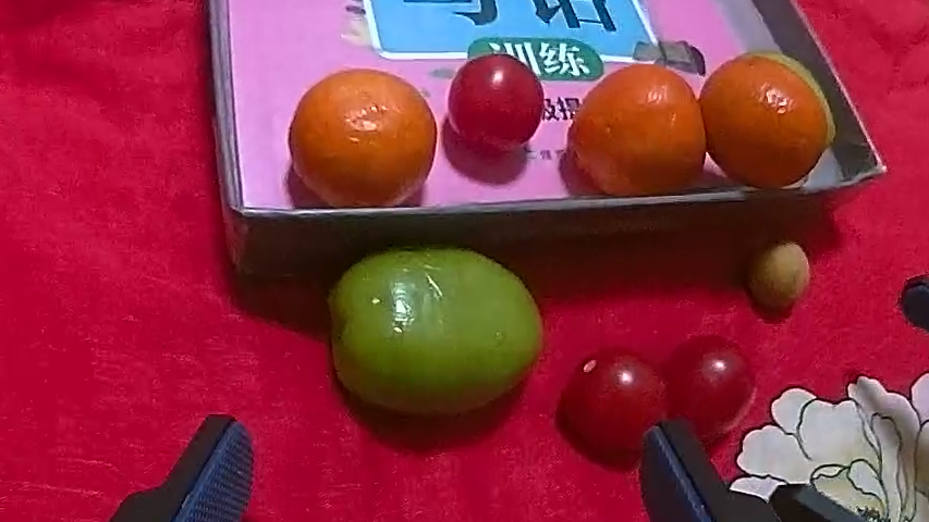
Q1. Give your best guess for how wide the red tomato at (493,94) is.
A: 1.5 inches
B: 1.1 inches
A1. B: 1.1 inches

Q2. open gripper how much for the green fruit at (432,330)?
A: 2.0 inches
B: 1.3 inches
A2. A: 2.0 inches

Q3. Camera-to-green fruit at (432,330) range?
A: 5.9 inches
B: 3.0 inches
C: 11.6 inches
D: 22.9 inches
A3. A: 5.9 inches

